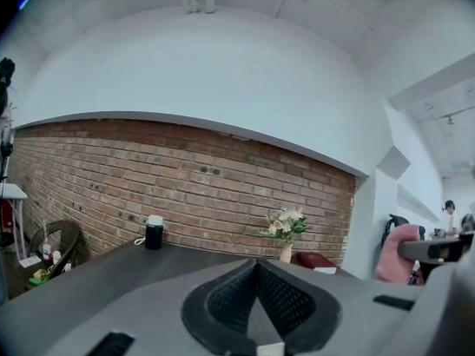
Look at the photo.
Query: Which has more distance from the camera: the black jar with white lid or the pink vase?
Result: pink vase
